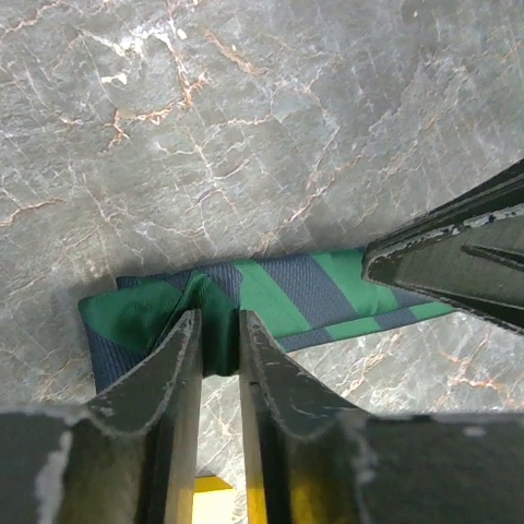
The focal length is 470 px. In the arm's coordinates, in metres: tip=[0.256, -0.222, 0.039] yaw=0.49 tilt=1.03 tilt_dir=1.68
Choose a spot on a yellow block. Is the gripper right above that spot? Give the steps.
Yellow block: at (214, 496)
Where the gripper would land: (177, 316)
Error right in the picture ≈ 0.010 m
Error up in the picture ≈ -0.064 m
Picture right, in the arm's axes = (cos(yaw), sin(yaw)) = (cos(0.49), sin(0.49)) = (0.882, 0.471)
Picture up, in the arm's axes = (-sin(yaw), cos(yaw)) = (-0.471, 0.882)
Move = error right × picture right + error up × picture up = 0.010 × (0.882, 0.471) + (-0.064) × (-0.471, 0.882) = (0.039, -0.052) m
Goal = tip + move = (0.256, -0.222) + (0.039, -0.052) = (0.295, -0.274) m
Distance to move = √(0.039² + (-0.052)²) = 0.065 m
Lined up (within 0.02 m)? 0.065 ≥ 0.02, so no
